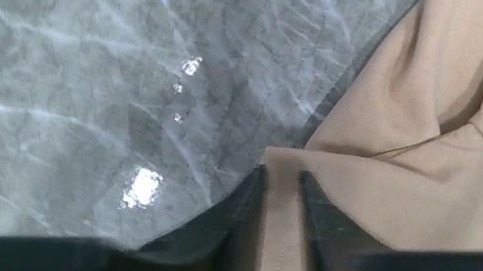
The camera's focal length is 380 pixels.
Lateral shift needed to align the end effector with the tan cloth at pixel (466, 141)? A rough figure will do. Tell me briefly. Just about 8cm to the right.
Work out how far the tan cloth is from the camera's viewpoint. A rough figure will do. Tell me briefly. Roughly 16cm.
